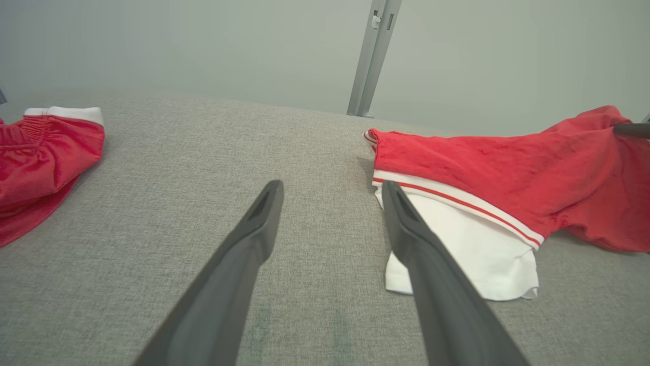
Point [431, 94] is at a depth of 725 mm.
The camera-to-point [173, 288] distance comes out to 154 mm.
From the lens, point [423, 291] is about 67 mm away.
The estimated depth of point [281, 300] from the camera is 160 mm.
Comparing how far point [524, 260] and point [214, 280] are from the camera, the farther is point [524, 260].
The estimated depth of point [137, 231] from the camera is 179 mm.
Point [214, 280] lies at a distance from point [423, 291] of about 55 mm.
